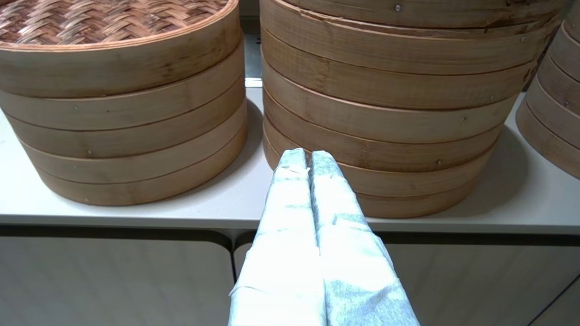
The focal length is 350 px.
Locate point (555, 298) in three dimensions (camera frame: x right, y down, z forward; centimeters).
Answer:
(35.9, 18.4, 47.8)

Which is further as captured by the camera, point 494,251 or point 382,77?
point 494,251

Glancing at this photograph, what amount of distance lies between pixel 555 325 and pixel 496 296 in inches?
5.85

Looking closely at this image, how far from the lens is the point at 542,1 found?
258mm

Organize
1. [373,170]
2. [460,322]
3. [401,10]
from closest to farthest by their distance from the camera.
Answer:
[401,10] → [373,170] → [460,322]

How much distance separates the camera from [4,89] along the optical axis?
306mm

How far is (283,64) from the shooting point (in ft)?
1.084

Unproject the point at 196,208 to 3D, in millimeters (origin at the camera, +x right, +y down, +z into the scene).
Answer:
(-104, 50, 382)

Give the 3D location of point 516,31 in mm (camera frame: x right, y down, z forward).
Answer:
(168, -97, 267)

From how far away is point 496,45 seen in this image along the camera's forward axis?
26.9 centimetres

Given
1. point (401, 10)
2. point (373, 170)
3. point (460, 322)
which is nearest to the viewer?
point (401, 10)

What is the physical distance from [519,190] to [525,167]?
0.049m

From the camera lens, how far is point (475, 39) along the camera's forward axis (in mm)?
262

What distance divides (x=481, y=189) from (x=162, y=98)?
1.213ft

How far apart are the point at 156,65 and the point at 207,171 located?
14.1 centimetres

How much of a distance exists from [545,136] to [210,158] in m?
0.424

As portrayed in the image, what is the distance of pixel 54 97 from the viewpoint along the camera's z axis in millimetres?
299

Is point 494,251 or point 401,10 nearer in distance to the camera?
point 401,10

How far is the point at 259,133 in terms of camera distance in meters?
0.476

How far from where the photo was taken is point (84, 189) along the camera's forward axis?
36.5 cm

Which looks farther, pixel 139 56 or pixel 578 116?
pixel 578 116

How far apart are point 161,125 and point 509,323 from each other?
56.6cm

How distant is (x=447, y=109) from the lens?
301 mm
